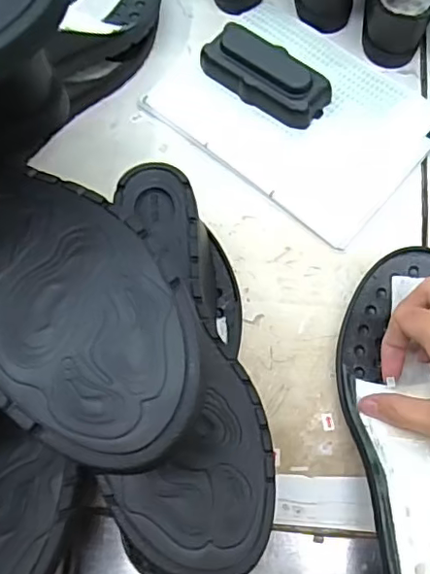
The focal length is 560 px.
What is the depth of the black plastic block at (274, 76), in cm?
46.1
